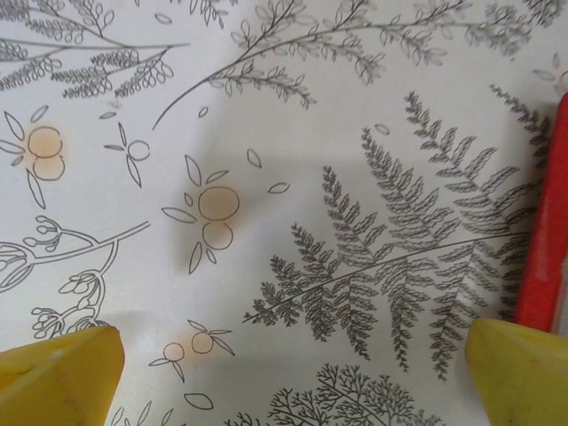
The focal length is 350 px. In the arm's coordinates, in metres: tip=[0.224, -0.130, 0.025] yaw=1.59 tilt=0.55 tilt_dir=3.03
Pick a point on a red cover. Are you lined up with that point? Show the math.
Red cover: at (548, 241)
Spot straight below the gripper: (289, 327)
Error right in the image ≈ 0.079 m
Error up in the image ≈ 0.025 m
Image right, in the arm's axes = (cos(yaw), sin(yaw)) = (cos(1.59), sin(1.59)) = (-0.019, 1.000)
Image up, in the arm's axes = (-sin(yaw), cos(yaw)) = (-1.000, -0.019)
Move = error right × image right + error up × image up = 0.079 × (-0.019, 1.000) + 0.025 × (-1.000, -0.019) = (-0.027, 0.079) m
New position = tip + move = (0.224, -0.130) + (-0.027, 0.079) = (0.197, -0.051) m
Length of the move = √((-0.027)² + 0.079²) = 0.083 m
Lined up (within 0.02 m)? 0.083 ≥ 0.02, so no
